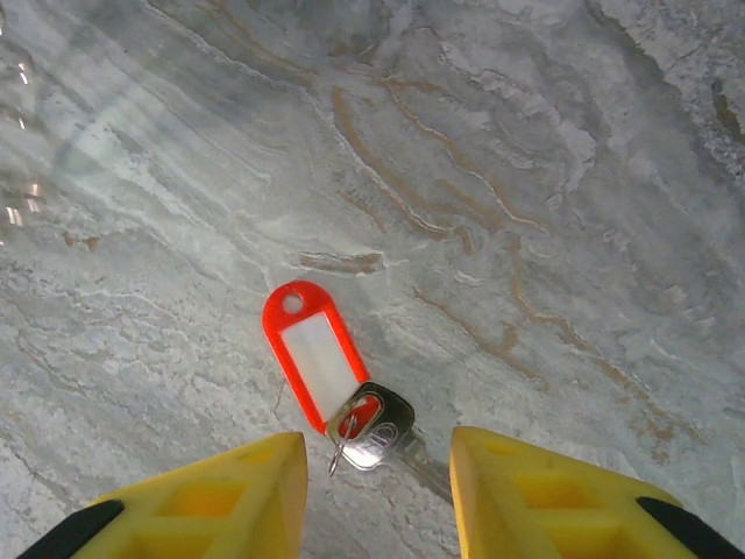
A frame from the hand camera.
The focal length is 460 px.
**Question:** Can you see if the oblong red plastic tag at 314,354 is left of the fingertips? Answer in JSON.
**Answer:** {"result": true}

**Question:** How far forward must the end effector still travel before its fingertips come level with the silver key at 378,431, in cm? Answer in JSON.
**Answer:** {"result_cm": 3.2}

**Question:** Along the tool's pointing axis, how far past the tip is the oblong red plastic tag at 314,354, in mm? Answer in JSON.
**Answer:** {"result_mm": 43}

